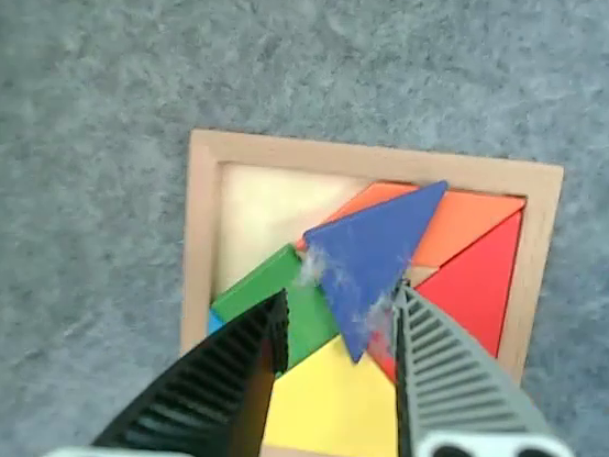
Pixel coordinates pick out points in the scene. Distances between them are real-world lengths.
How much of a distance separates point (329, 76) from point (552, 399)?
139 mm

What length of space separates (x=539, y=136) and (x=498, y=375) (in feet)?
0.320

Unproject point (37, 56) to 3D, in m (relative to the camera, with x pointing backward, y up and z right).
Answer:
(-0.175, 0.060, -0.092)

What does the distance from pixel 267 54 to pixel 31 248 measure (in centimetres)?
11.4

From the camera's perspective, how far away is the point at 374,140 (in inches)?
6.57

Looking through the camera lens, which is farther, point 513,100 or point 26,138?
point 26,138

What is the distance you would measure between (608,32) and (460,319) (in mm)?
101

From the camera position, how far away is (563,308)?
17.0cm

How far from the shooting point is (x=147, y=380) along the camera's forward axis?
0.195 metres

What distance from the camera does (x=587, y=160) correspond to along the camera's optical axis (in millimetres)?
160

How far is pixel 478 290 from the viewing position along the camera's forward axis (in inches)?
6.43

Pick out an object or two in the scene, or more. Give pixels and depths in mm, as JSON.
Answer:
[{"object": "square wooden tray", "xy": [200, 245], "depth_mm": 174}, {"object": "tray floor", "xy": [258, 203], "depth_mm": 172}, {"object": "blue triangle", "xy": [374, 245], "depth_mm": 160}, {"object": "red triangle", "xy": [476, 289], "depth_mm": 163}, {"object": "yellow triangle", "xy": [330, 405], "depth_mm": 179}]

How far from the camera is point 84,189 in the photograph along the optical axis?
18.3 centimetres

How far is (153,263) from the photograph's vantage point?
18.5 cm

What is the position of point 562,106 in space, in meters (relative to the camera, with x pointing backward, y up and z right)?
(-0.158, 0.039, 0.082)

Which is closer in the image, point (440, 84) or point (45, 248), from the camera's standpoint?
point (440, 84)

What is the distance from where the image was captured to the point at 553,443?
75 millimetres

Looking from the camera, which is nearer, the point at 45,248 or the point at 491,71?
the point at 491,71
